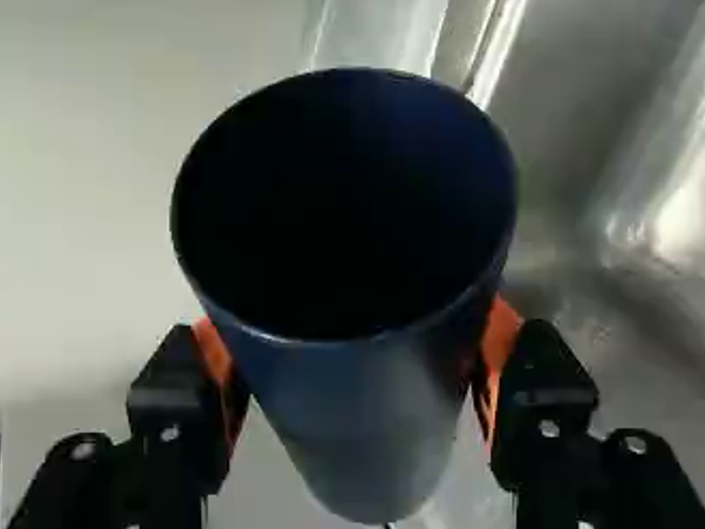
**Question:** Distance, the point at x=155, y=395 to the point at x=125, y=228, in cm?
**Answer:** roughly 41.1 cm

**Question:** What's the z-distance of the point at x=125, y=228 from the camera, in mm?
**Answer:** roughly 491 mm

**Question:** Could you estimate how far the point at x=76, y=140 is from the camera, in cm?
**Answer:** roughly 42.5 cm

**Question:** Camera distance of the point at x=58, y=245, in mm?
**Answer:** roughly 473 mm

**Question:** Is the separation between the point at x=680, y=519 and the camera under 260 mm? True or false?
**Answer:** true

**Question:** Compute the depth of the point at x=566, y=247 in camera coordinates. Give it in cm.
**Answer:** roughly 48.7 cm

